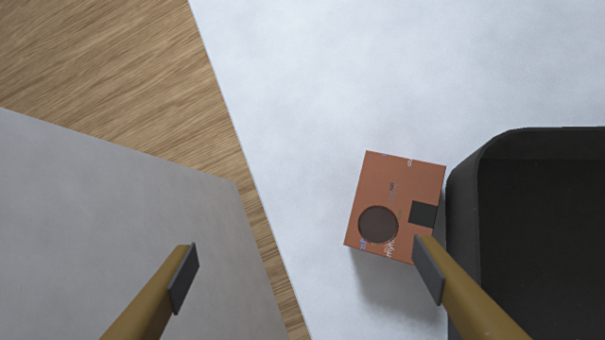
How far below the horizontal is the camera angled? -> 73 deg.
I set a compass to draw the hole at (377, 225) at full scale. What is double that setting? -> 24 millimeters.
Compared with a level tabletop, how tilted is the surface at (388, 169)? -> 0 deg.
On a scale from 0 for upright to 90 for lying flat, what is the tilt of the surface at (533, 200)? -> 90 deg.
